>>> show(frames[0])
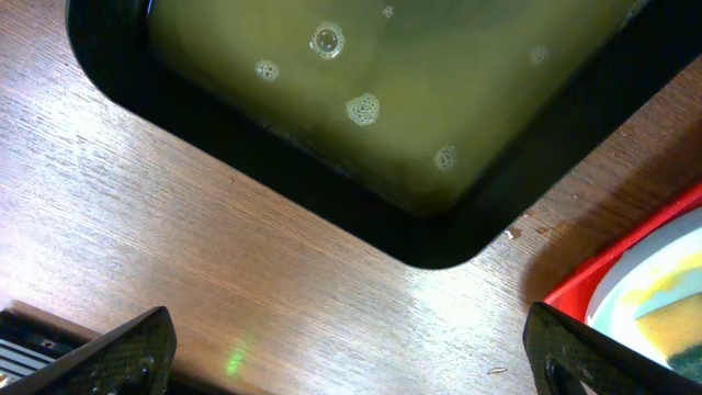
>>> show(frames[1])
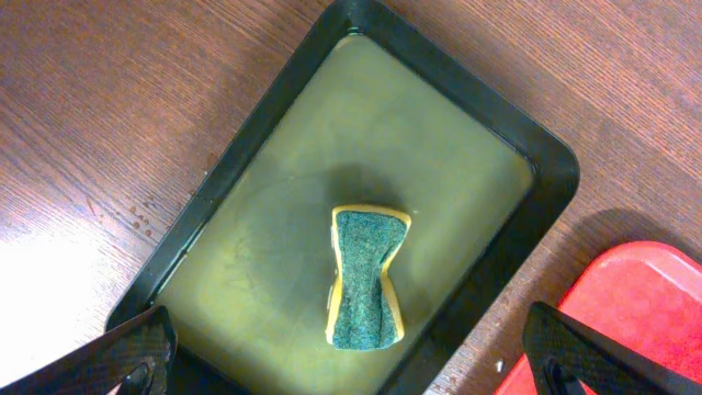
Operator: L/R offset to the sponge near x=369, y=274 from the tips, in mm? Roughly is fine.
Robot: Right by 11 mm
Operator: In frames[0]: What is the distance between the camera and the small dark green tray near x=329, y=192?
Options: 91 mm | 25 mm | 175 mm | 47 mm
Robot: 175 mm
